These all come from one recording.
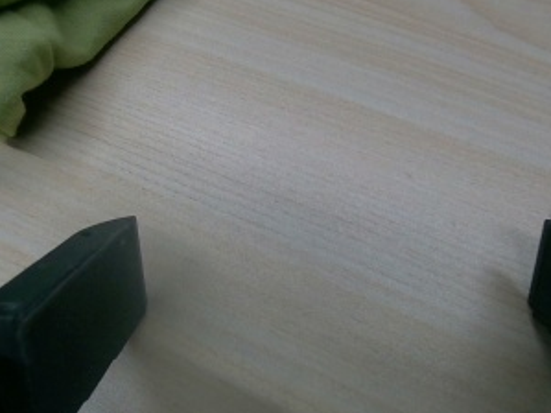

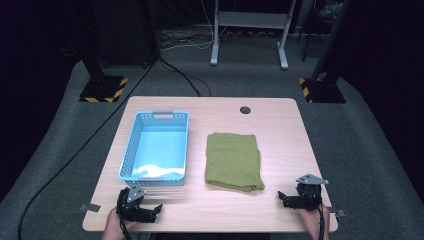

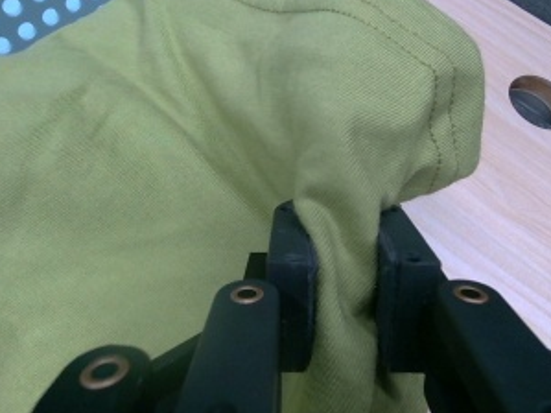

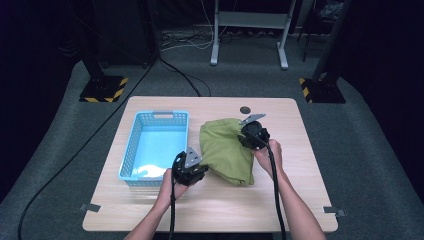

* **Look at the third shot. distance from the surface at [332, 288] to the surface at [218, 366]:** 3 cm.
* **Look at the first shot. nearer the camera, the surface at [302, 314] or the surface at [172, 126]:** The surface at [302, 314].
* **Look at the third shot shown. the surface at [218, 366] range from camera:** 5 cm.
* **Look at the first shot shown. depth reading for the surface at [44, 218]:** 11 cm.
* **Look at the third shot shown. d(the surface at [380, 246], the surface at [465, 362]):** 3 cm.
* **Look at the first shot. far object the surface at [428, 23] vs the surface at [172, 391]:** The surface at [428, 23].
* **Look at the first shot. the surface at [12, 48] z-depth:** 11 cm.
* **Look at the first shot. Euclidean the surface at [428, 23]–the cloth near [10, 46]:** 13 cm.
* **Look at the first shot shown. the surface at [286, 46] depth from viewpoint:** 13 cm.
